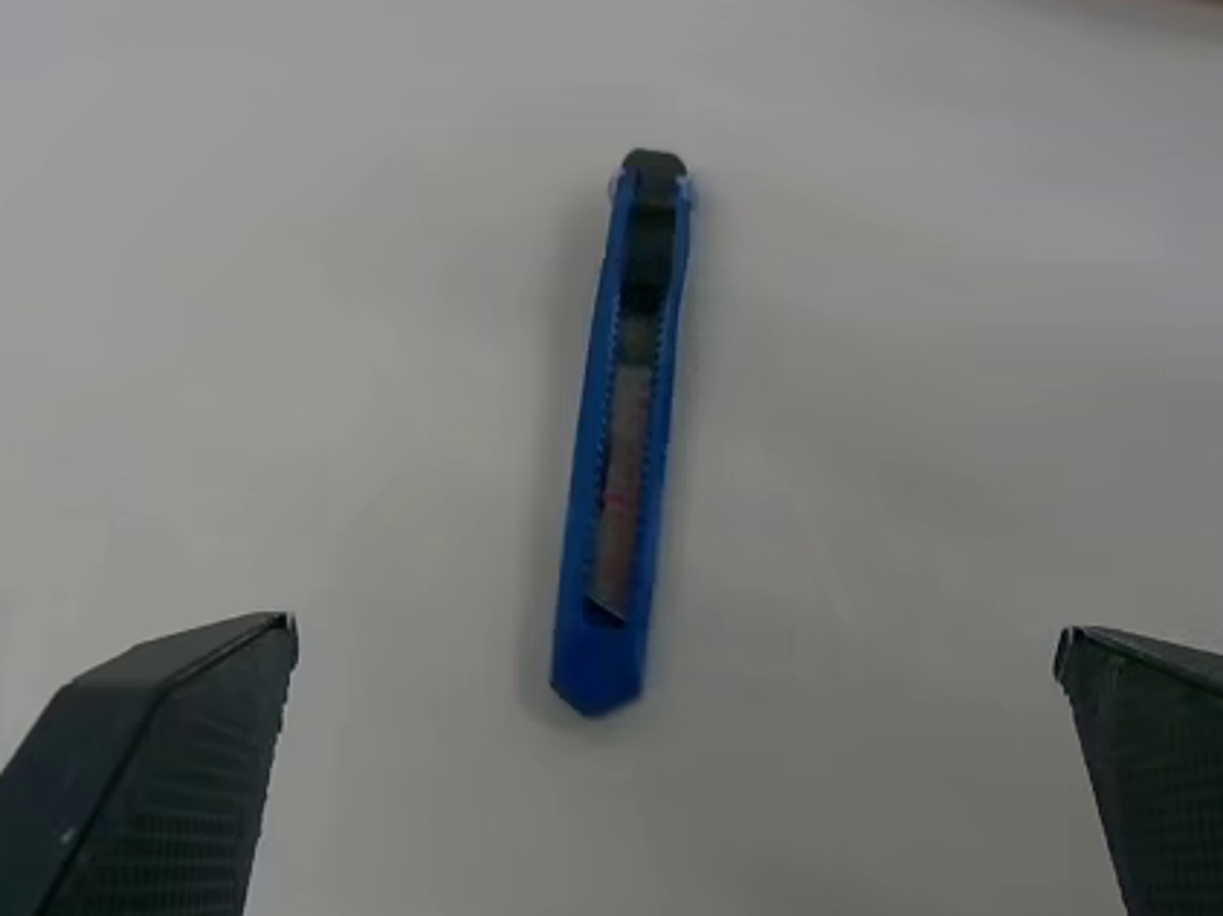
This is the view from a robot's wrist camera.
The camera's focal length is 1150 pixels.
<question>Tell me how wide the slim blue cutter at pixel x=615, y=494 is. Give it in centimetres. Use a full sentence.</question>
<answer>The breadth of the slim blue cutter at pixel x=615, y=494 is about 1.4 centimetres.</answer>
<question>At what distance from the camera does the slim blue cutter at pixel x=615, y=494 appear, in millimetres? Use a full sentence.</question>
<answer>Looking through the camera, the slim blue cutter at pixel x=615, y=494 is about 176 millimetres away.</answer>
